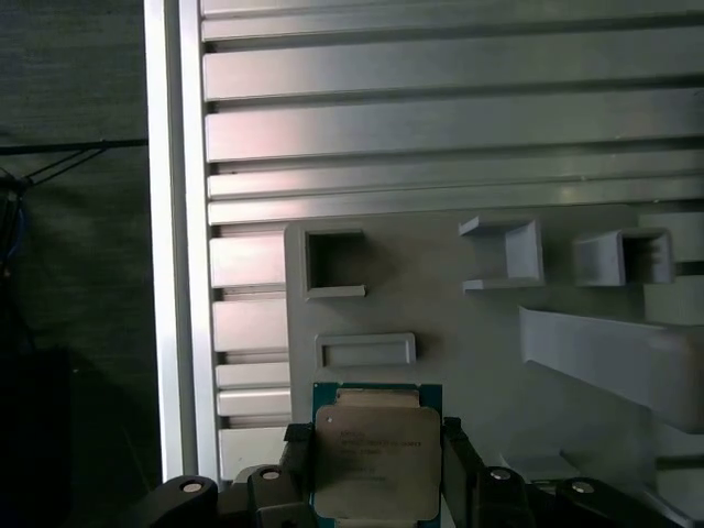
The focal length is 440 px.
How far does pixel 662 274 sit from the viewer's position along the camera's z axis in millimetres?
229

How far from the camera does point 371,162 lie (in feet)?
0.911

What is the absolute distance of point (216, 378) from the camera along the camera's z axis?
0.274 metres

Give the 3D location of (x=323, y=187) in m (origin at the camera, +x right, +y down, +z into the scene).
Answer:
(-0.016, -0.051, 0.277)

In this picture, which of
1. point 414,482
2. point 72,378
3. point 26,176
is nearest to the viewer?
point 414,482

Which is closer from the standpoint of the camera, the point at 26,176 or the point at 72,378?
the point at 26,176

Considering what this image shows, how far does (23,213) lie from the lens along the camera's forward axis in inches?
45.12

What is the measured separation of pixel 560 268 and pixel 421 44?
16.7cm

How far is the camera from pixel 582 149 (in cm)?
27.6

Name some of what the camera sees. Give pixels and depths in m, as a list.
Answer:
- fixture (462, 331): 0.265 m
- cpu (374, 455): 0.147 m

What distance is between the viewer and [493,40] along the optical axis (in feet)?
0.912

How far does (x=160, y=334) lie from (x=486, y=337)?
0.203 metres

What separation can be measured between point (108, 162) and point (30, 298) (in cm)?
41.4

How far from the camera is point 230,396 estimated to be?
27.3 cm

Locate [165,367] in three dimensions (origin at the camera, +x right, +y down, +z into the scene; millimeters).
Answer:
(-116, 63, 274)

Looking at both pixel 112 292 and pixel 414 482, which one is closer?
pixel 414 482

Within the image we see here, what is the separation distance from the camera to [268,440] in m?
0.271

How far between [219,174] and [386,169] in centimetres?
10.8
